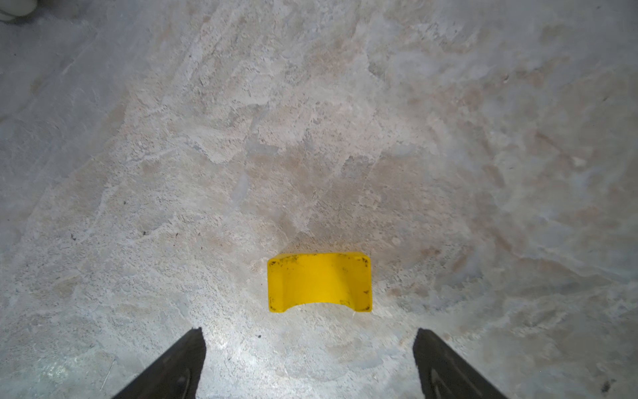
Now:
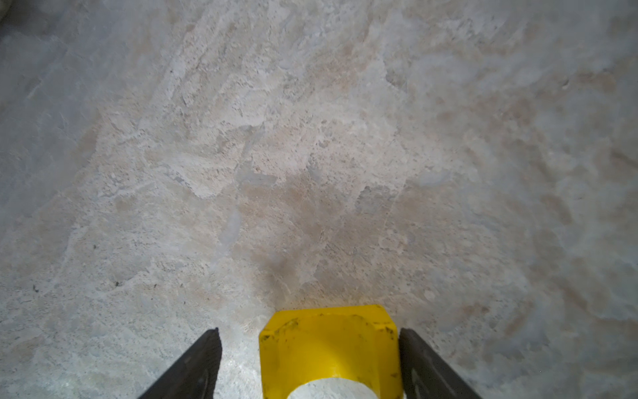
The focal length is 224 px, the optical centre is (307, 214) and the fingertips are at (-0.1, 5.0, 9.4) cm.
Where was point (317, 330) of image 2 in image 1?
[310, 265]
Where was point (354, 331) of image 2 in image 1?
[339, 266]
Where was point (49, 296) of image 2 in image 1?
[85, 243]
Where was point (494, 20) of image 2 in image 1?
[455, 25]
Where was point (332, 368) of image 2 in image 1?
[320, 295]
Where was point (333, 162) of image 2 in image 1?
[324, 136]
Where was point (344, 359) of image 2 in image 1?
[330, 287]
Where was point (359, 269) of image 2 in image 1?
[342, 221]
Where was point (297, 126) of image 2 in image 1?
[295, 106]
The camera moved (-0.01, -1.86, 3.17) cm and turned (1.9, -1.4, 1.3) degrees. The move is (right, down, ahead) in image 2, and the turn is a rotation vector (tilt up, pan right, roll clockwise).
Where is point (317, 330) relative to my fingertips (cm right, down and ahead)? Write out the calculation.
Same point in image 1: (310, 265)
Lens distortion: small
Corrected for the turn = (310, 265) rotated by (-1.9, 1.4, -1.3) degrees = (317, 273)
Disparity in y = 273 − 330 = -57 px
Pixels from centre = 273 − 214 = 59 px
Depth = (focal length × move down − pixels from centre × move ahead) ÷ disparity = (224 × (-1.86) − 59 × 3.17) ÷ (-57) = (-416.64 − 187.03) ÷ (-57) = -603.67 ÷ (-57) = 10.6 cm
Right of the camera ≈ 0.5 cm
Down from the camera ≈ 5.1 cm
From the fingertips = (right, down, depth) − fingertips = (0.5, 5.1, 10.6) − (-0.1, 5.0, 9.4) = (0.6, 0.1, 1.2) cm
Between the fingers? maybe
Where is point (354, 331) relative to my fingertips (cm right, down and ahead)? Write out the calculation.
Same point in image 1: (339, 266)
Lens distortion: small
Corrected for the turn = (339, 266) rotated by (-1.9, 1.4, -1.3) degrees = (346, 273)
Disparity in y = 273 − 331 = -58 px
Pixels from centre = 273 − 214 = 59 px
Depth = (focal length × move down − pixels from centre × move ahead) ÷ disparity = (224 × (-1.86) − 59 × 3.17) ÷ (-58) = (-416.64 − 187.03) ÷ (-58) = -603.67 ÷ (-58) = 10.4 cm
Right of the camera ≈ 2.2 cm
Down from the camera ≈ 5.1 cm
From the fingertips = (right, down, depth) − fingertips = (2.2, 5.1, 10.4) − (-0.1, 5.0, 9.4) = (2.3, 0.1, 1.0) cm
Between the fingers? maybe
